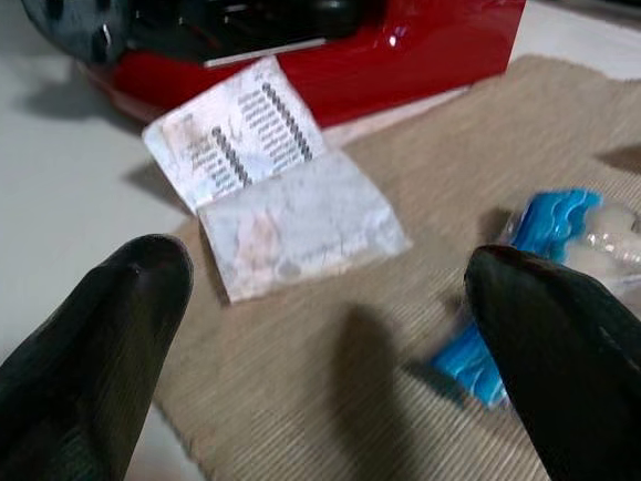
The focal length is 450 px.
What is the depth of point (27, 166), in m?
0.22
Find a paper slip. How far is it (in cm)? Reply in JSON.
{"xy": [248, 129], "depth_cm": 20.0}
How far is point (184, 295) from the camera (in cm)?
9.8
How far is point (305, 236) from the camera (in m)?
0.17
